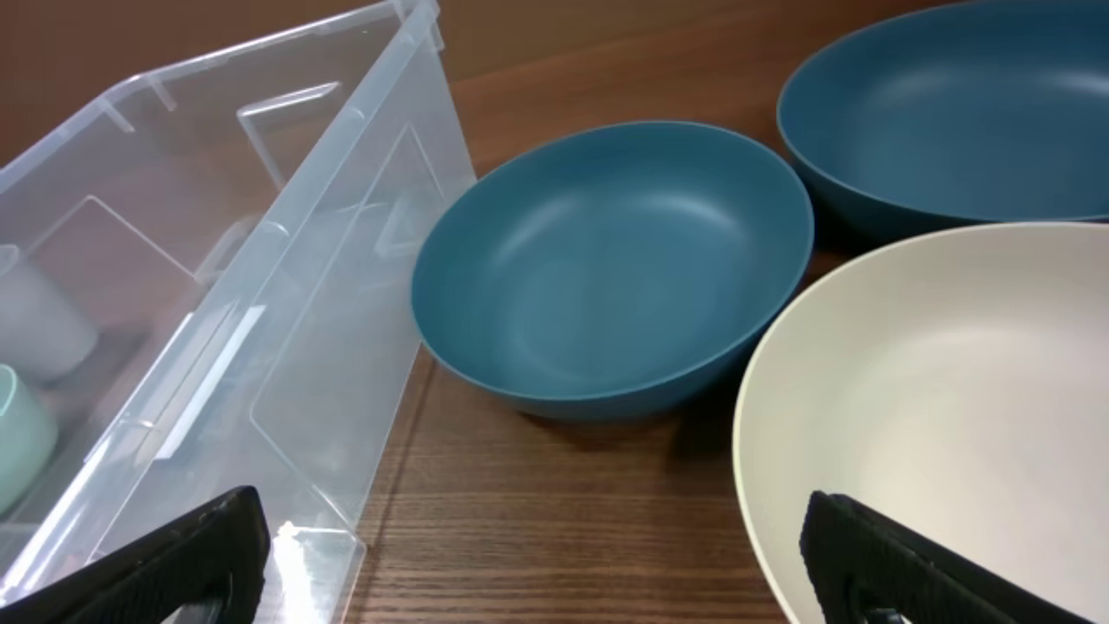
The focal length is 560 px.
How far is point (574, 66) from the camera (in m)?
0.543
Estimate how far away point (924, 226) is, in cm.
24.4
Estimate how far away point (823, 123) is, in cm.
33.9
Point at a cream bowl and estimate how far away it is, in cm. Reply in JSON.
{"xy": [945, 416], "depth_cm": 22.0}
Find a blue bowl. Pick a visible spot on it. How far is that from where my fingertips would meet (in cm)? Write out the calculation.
Where the fingertips would meet: at (548, 516), depth: about 9.5 cm
Blue bowl: at (617, 260), depth: about 33.6 cm
Ahead = object depth - fingertip depth = 33.6 - 9.5 = 24.1 cm
Right of the fingertips: about 4.1 cm
Down from the fingertips: about -6.4 cm
Distance = sqrt(ahead^2 + right^2 + down^2) = sqrt(24.1^2 + 4.1^2 + (-6.4)^2) = 25.3 cm
